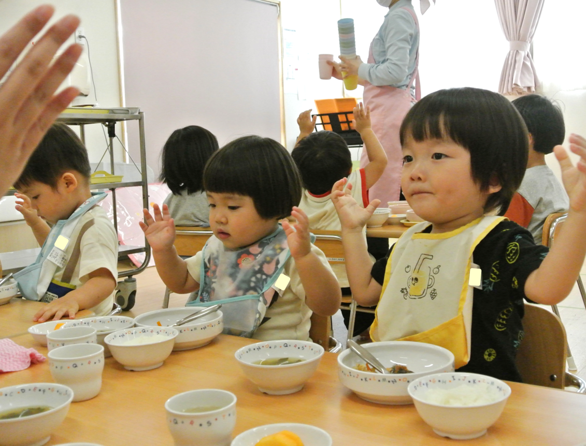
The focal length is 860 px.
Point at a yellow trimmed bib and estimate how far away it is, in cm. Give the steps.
Pixel: (431, 288)
Endpoints: (411, 339), (477, 219)
Apparent size = √((477 − 411)² + (339 − 219)²) = 137 px
Physical size ≈ 21.7 cm
Distance from the camera = focal length × physical size / apparent size = 860 × 21.7 / 137 = 136.2 cm
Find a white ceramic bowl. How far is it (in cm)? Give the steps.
Pixel: (397, 382)
Endpoints: (340, 380), (452, 357)
Apparent size = √((452 − 340)² + (380 − 357)²) = 114 px
Physical size ≈ 14.2 cm
Distance from the camera = focal length × physical size / apparent size = 860 × 14.2 / 114 = 107.1 cm
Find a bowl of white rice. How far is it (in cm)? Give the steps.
Pixel: (459, 402)
Endpoints: (413, 400), (504, 404)
Apparent size = √((504 − 413)² + (404 − 400)²) = 91 px
Physical size ≈ 10.1 cm
Distance from the camera = focal length × physical size / apparent size = 860 × 10.1 / 91 = 95.5 cm
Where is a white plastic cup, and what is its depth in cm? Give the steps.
Pixel: (202, 420)
Endpoints: (167, 420), (236, 415)
Apparent size = √((236 − 167)² + (420 − 415)²) = 69 px
Physical size ≈ 7.2 cm
Distance from the camera = focal length × physical size / apparent size = 860 × 7.2 / 69 = 89.7 cm
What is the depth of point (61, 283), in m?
1.851
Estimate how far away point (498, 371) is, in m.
1.296
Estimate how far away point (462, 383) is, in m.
0.992
